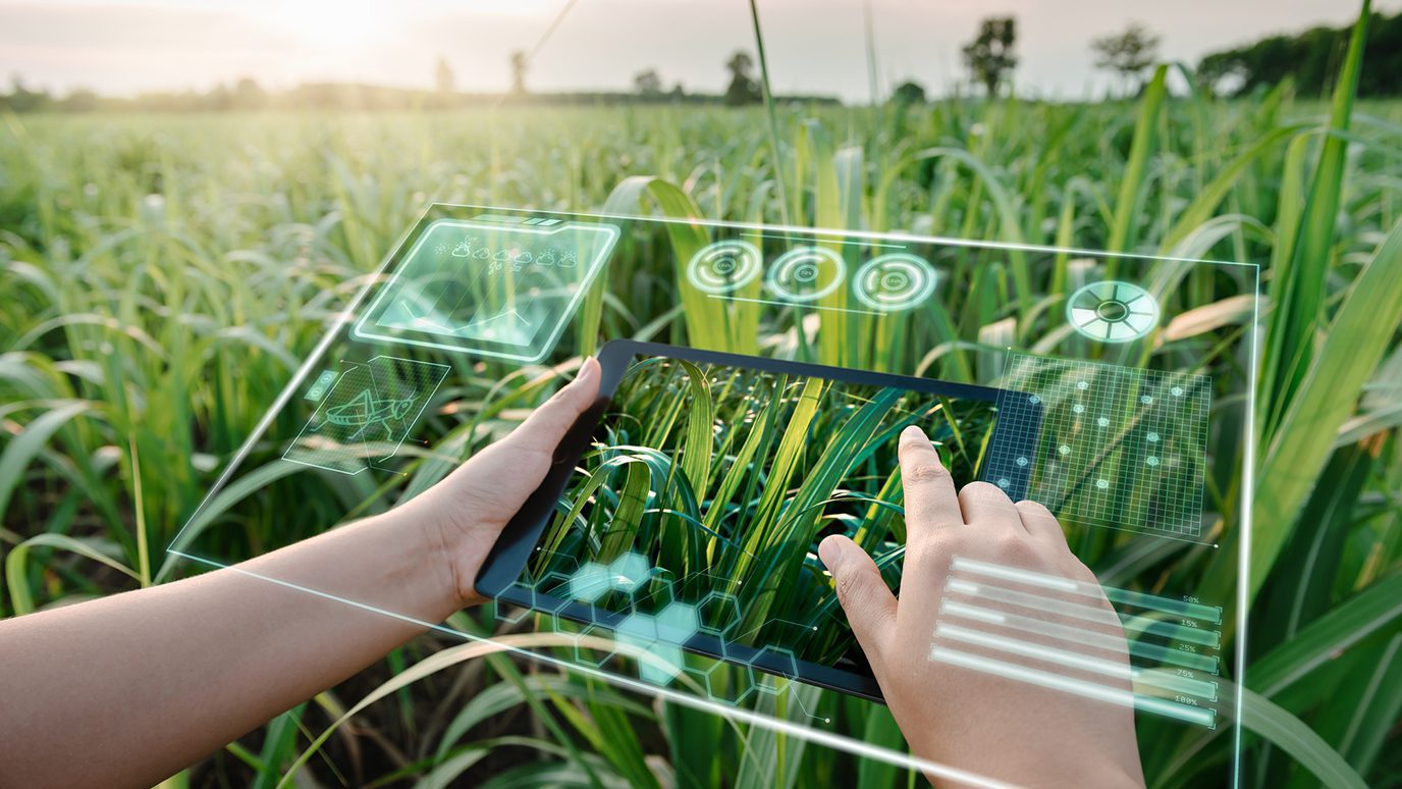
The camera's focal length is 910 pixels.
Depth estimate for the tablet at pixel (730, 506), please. 41.4 centimetres
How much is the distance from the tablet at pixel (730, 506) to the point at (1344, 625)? 31.8 centimetres
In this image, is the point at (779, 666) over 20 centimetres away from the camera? yes
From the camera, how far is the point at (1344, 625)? 45.5 centimetres
